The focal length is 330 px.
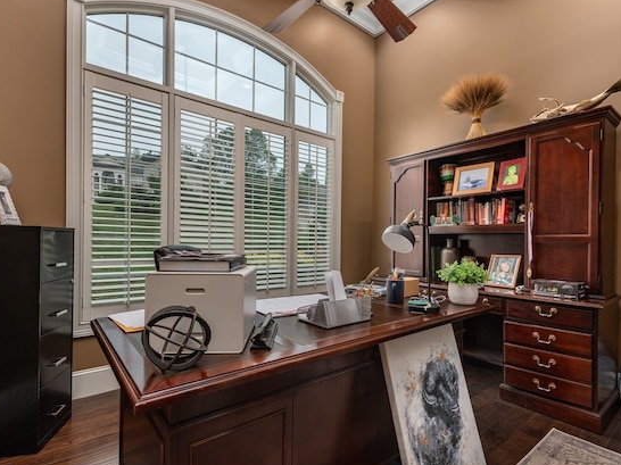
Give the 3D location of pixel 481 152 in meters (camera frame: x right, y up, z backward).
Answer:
(1.65, 0.76, -3.20)

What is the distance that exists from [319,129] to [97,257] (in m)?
2.78

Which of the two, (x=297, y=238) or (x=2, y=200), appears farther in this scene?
(x=297, y=238)

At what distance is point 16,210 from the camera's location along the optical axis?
2.32 metres

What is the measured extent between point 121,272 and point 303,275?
1881 mm

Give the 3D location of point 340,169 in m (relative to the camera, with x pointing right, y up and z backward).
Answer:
(0.39, 0.79, -4.25)

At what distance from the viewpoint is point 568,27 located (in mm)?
2916

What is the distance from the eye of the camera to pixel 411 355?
1506mm

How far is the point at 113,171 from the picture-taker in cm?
270

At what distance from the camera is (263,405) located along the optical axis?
44.4 inches

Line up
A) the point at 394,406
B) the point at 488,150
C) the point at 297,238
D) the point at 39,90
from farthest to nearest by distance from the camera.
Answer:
the point at 297,238 > the point at 488,150 > the point at 39,90 > the point at 394,406

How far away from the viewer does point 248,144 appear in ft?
11.3

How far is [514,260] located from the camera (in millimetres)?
2910

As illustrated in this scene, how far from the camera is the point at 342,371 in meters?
1.38

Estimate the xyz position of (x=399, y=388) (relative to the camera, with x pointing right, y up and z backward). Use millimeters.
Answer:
(391, -682, -1418)

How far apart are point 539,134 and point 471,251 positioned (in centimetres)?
128

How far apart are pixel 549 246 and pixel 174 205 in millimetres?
3083

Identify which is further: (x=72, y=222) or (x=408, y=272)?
(x=408, y=272)

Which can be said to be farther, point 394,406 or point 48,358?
point 48,358

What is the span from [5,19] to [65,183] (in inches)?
44.8

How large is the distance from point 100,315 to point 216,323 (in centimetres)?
211

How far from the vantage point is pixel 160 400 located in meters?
0.78

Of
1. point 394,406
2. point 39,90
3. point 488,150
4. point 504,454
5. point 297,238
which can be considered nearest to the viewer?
point 394,406
